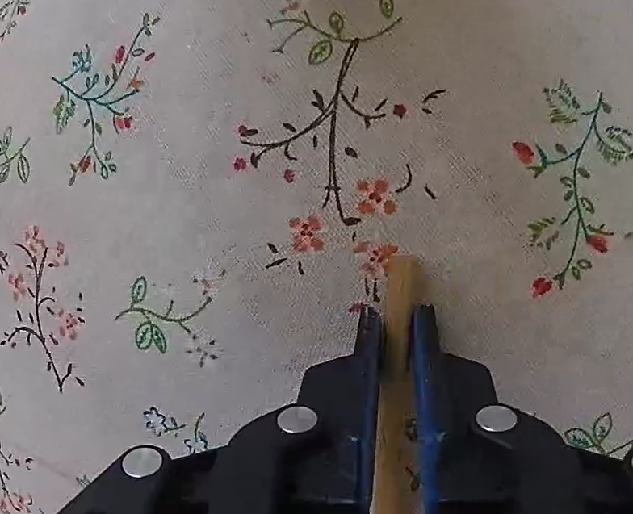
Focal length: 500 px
As seen in the photo, which lies farther from the camera: the surface at (7, 432) or the surface at (576, 104)? -> the surface at (7, 432)
As seen in the photo, which lies farther from the camera: the surface at (433, 507) or the surface at (481, 323)? -> the surface at (481, 323)
As seen in the photo, which lies farther from the camera: the surface at (330, 194) or the surface at (96, 265)? -> the surface at (96, 265)
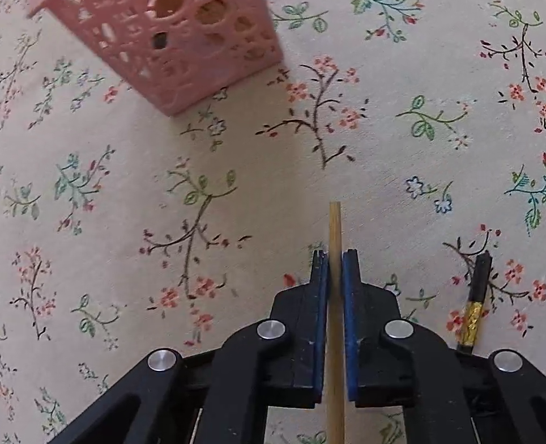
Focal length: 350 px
As seen in the photo, which lies farther from the camera: the surface at (58, 99) or the surface at (367, 64)? -> the surface at (58, 99)
As seen in the photo, which lies farther from the camera: the surface at (282, 78) or the surface at (92, 10)? -> the surface at (282, 78)
As seen in the photo, which lies farther from the camera: the surface at (57, 231) or the surface at (540, 56)? -> the surface at (57, 231)
